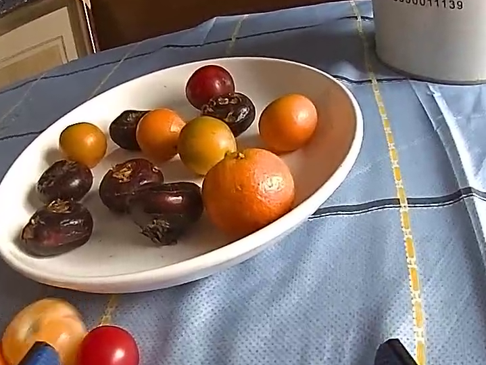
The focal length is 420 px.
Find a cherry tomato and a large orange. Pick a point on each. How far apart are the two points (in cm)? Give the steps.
Cherry tomato: pixel (109, 359), depth ≈ 16.9 cm
Large orange: pixel (249, 189), depth ≈ 19.6 cm
Gap across the image ≈ 9.7 cm
Depth gap = 19.6 - 16.9 = 2.7 cm
Total distance = sqrt(gap across the image^2 + depth gap^2) = sqrt(9.7^2 + 2.7^2) = 10.1 cm
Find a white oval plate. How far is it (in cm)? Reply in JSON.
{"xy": [55, 257], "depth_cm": 23.6}
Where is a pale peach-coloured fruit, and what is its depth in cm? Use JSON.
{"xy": [44, 328], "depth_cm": 17.9}
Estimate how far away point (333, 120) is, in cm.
25.9
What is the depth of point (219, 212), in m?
0.20
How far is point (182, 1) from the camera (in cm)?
102.6
